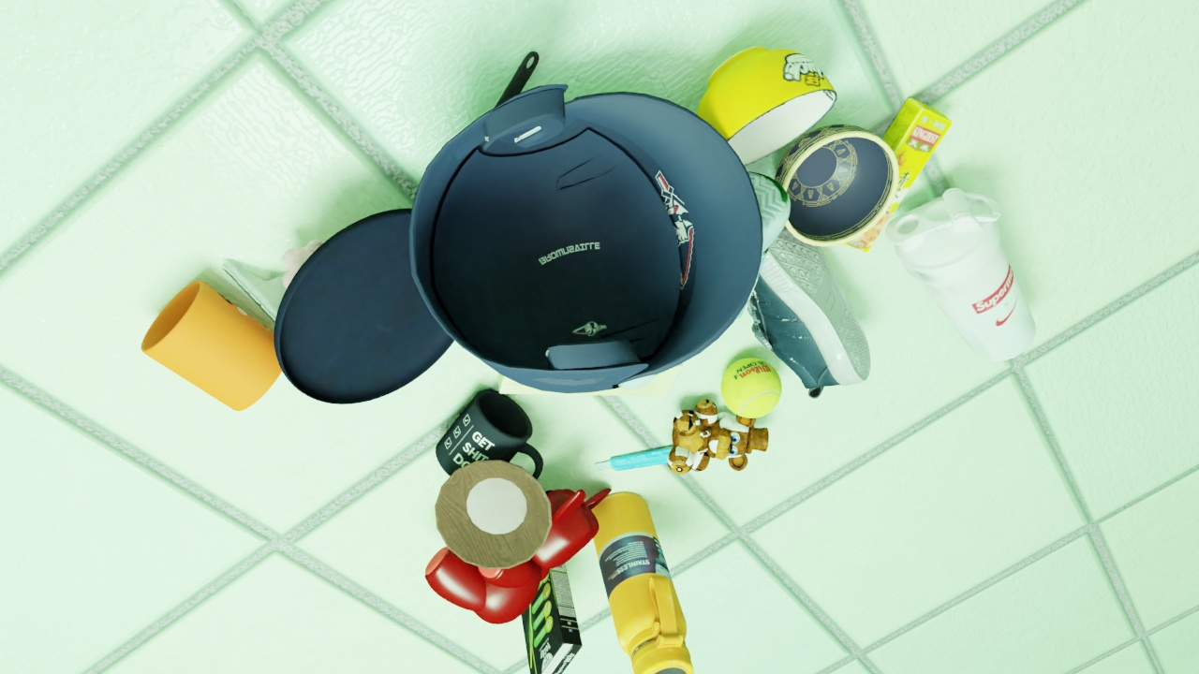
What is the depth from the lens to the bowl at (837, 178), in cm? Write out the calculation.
Opposite edges: (775, 177), (899, 177)
Actual size parallel to the image plane ~ 11.6 cm
Apparent size = 899 - 775 = 124 px
Focal length ~ 860 px
Depth = focal length * actual size / apparent size = 860 * 11.6 / 124 = 80.5 cm
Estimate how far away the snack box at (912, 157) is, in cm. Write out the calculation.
Opposite edges: (933, 108), (846, 245)
Actual size parallel to the image plane ~ 15.6 cm
Apparent size = sqrt((933 - 846)**2 + (245 - 108)**2) = 162 px
Depth = focal length * actual size / apparent size = 860 * 15.6 / 162 = 82.8 cm
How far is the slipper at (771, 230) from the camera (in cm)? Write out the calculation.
Opposite edges: (777, 181), (647, 393)
Actual size parallel to the image plane ~ 23.0 cm
Apparent size = sqrt((777 - 647)**2 + (393 - 181)**2) = 249 px
Depth = focal length * actual size / apparent size = 860 * 23.0 / 249 = 79.4 cm
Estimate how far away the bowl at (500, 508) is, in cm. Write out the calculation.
Opposite edges: (435, 512), (552, 512)
Actual size parallel to the image plane ~ 11.8 cm
Apparent size = 552 - 435 = 117 px
Depth = focal length * actual size / apparent size = 860 * 11.8 / 117 = 86.7 cm
